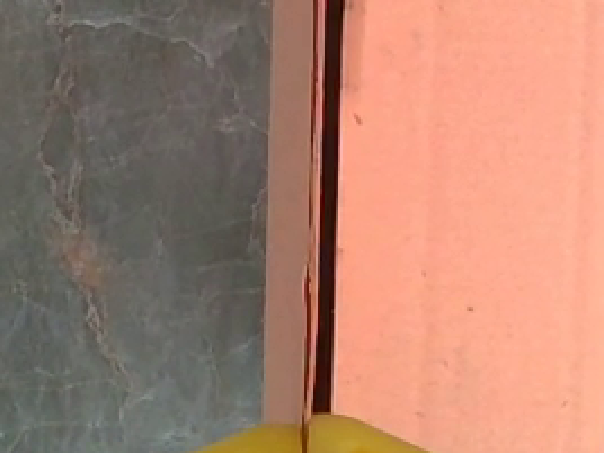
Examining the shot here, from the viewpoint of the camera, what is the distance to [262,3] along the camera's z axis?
0.735 ft

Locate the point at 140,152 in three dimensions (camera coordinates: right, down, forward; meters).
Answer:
(-0.042, -0.019, 0.229)

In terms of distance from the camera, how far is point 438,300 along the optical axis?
119mm

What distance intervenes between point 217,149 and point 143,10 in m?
0.041

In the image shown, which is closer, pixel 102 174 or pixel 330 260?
pixel 330 260

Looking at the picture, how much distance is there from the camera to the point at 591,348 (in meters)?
0.122

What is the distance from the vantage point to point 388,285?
0.118m

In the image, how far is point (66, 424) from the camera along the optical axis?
236 mm

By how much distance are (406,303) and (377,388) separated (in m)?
0.012

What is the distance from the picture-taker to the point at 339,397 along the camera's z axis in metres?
0.119

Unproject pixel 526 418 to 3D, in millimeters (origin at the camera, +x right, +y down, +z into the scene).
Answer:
(30, 26, 123)

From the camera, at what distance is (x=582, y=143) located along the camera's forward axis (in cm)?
11.9

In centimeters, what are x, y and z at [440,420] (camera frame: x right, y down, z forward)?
(1.8, 2.6, 12.2)

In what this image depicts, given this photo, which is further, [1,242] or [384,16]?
[1,242]

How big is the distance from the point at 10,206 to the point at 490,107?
15.4cm

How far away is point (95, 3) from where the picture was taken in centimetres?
22.6

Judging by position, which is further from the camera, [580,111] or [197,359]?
[197,359]

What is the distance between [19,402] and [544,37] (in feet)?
0.575

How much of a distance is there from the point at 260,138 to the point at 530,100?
0.387 ft

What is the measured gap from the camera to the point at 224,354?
0.766 feet

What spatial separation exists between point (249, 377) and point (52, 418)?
0.053 meters
